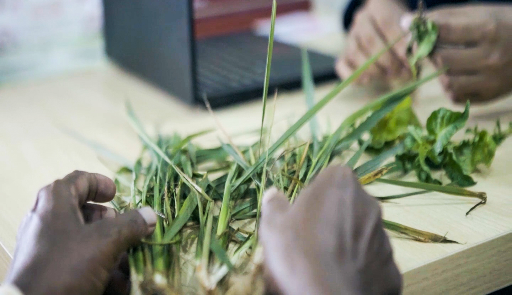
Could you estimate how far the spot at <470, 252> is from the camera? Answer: Approximately 71.1 cm.
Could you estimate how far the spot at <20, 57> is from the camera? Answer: Approximately 134.3 cm.
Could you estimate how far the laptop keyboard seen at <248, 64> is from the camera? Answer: Approximately 121.2 cm.
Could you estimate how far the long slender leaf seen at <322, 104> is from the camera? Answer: Approximately 77.6 cm.
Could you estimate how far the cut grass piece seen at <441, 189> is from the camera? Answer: Approximately 75.7 cm.
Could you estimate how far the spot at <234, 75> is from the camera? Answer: Approximately 116.7 cm.
